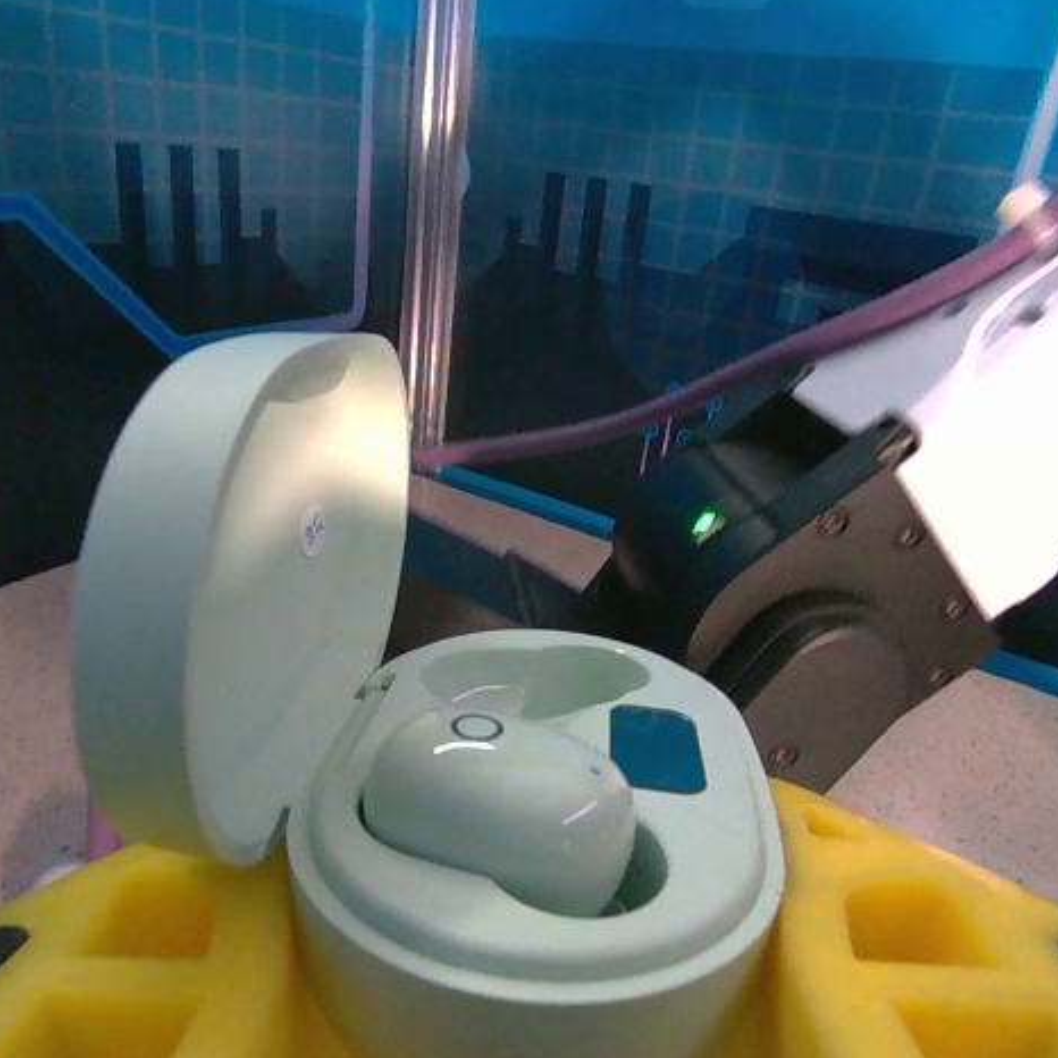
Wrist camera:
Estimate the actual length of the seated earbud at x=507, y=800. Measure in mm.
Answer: About 22 millimetres.
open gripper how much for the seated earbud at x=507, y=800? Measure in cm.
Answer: I'd say 1.3 centimetres.
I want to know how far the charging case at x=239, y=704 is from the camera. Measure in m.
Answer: 0.074 metres, roughly.
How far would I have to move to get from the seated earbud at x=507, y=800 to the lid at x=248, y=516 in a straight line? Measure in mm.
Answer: 32 millimetres
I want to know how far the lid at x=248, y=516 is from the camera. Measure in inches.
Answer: Roughly 3.0 inches.
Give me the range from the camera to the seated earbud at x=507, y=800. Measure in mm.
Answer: About 69 millimetres from the camera.
